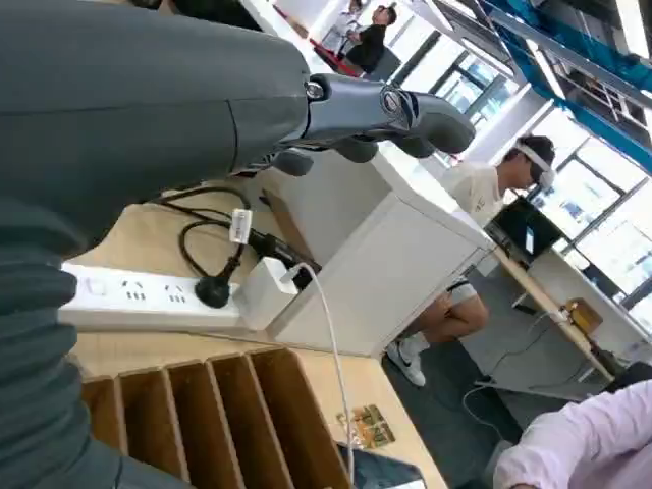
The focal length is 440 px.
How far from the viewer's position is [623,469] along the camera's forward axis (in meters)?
0.664

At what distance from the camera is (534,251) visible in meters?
2.849

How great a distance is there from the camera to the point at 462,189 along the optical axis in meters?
1.957

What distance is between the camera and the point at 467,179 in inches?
76.35

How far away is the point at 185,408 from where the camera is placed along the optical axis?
0.281 meters

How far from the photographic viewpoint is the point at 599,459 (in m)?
0.677

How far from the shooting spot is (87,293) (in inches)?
14.46

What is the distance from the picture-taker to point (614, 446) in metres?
0.670

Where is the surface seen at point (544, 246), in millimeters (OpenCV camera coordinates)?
(1445, 10, 2818)

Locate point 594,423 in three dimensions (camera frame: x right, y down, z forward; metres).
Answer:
(0.440, 0.294, 0.686)

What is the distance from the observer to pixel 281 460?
0.248 meters

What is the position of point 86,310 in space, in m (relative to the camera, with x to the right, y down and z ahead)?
(-0.185, 0.051, 0.356)
